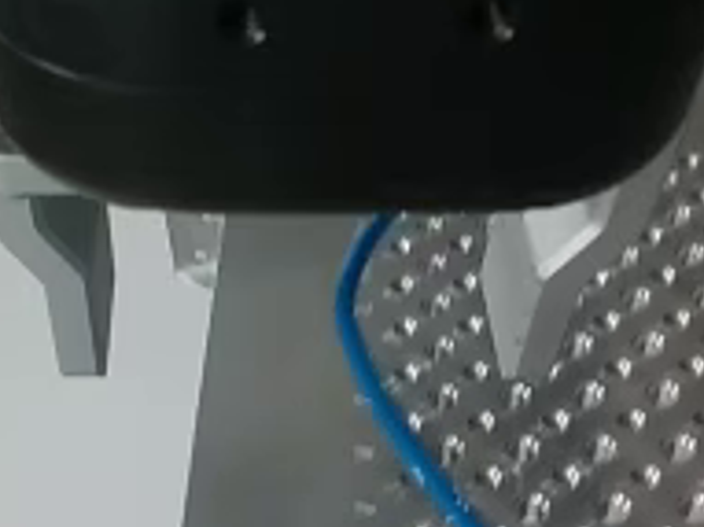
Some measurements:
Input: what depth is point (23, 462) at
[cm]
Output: 116.5
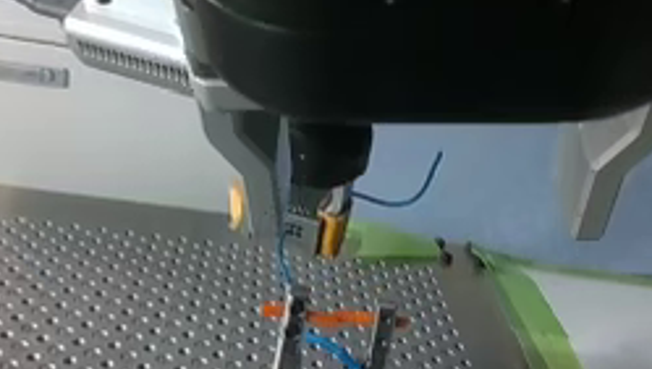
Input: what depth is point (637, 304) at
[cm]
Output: 66.6
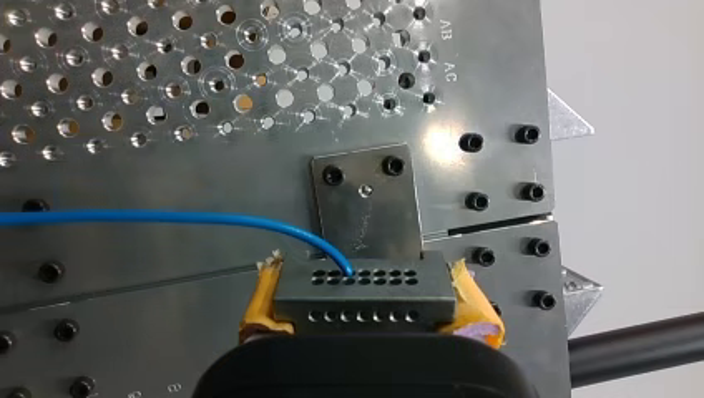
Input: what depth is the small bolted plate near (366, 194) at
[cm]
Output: 24.7
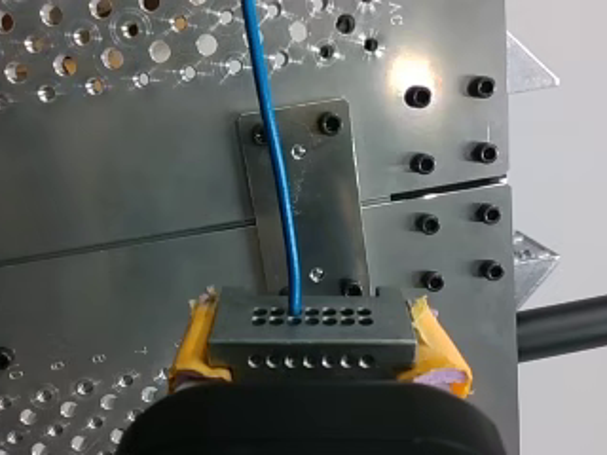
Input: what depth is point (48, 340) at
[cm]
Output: 27.2
